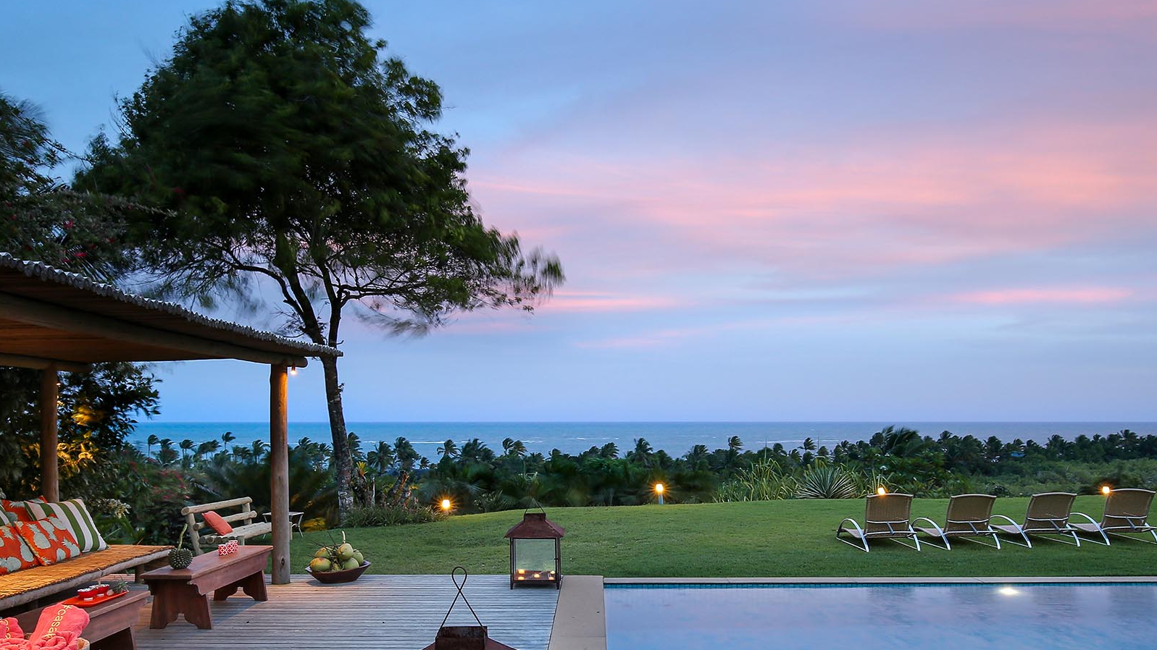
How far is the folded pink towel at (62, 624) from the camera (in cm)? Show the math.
Edges: (31, 634), (88, 622)
Physical span: about 25.0 cm
Apparent span = sqrt((88 - 31)^2 + (634 - 622)^2) = 58 px
Focal length: about 810 px
Distance = focal length * physical span / apparent span = 810 * 25.0 / 58 = 349.1 cm
